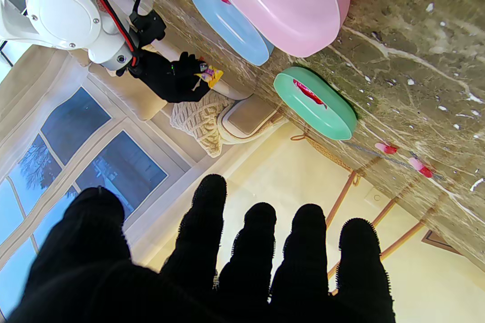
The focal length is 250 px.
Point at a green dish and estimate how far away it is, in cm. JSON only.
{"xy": [319, 93], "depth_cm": 29.1}
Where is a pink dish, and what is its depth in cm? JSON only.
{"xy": [298, 24], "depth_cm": 21.7}
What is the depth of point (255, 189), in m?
0.577
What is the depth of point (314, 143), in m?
0.573
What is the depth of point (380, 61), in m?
0.195
